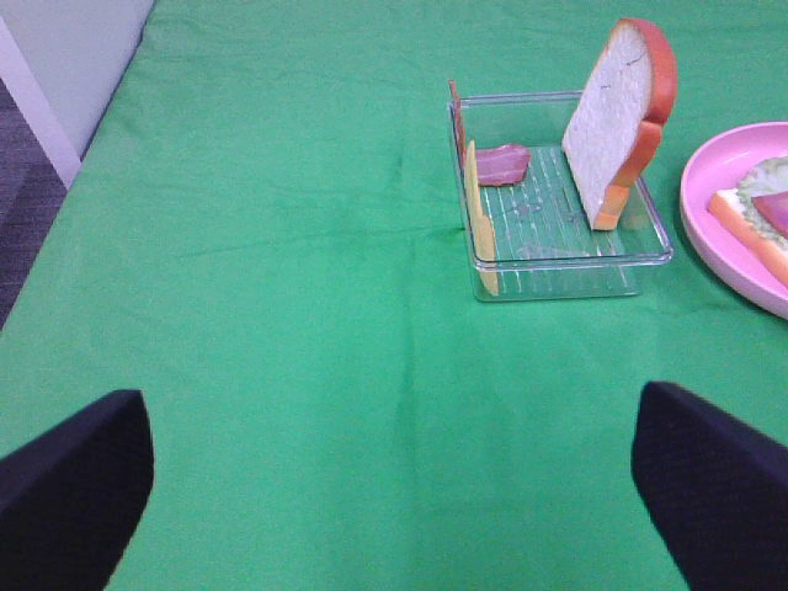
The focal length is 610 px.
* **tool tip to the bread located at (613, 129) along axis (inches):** 14
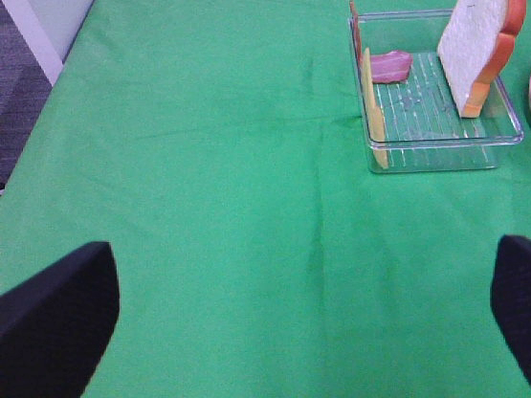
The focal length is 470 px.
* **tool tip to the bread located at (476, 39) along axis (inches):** 14
